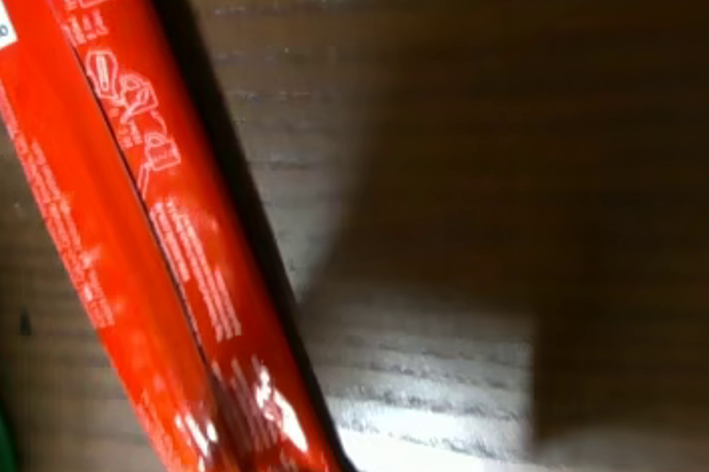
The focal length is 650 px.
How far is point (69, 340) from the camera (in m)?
0.119
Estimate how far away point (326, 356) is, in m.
0.109
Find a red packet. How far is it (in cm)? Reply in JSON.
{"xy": [63, 27], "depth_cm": 8.8}
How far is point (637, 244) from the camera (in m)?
0.092
